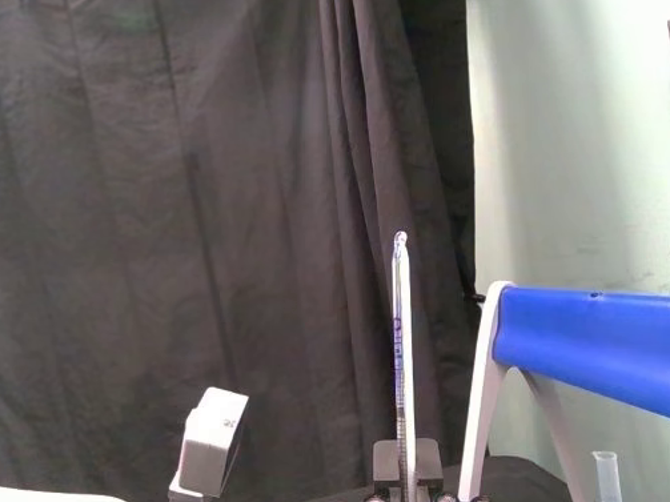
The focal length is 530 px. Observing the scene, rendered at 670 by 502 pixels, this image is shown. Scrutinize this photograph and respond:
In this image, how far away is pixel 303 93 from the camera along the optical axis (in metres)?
1.18

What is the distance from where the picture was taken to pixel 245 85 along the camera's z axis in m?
1.18

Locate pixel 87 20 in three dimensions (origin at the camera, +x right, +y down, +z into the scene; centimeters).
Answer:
(-53.7, -50.1, 119.1)

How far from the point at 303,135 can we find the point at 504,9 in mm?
503

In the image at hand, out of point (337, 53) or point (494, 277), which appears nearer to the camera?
point (337, 53)

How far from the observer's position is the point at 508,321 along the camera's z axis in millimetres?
470

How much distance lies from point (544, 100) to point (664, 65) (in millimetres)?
297

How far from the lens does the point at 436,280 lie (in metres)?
0.89

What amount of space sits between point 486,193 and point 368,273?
440 millimetres

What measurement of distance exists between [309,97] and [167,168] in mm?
348

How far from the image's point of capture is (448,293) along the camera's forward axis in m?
0.90

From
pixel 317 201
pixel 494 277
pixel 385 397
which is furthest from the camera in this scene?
pixel 494 277

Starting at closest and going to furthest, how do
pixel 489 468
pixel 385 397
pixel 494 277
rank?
1. pixel 489 468
2. pixel 385 397
3. pixel 494 277

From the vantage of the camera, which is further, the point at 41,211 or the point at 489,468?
the point at 41,211

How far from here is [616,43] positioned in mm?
798

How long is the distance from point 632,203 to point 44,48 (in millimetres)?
1226

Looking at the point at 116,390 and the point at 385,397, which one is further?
the point at 116,390

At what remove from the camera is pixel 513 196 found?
1.16 metres

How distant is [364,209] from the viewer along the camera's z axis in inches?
39.21

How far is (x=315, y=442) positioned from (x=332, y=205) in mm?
528

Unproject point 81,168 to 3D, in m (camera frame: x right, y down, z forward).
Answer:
(-0.550, -0.180, 1.188)

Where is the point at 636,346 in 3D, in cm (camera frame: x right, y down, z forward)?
(18.9, 6.0, 31.3)

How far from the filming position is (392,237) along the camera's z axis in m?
0.89
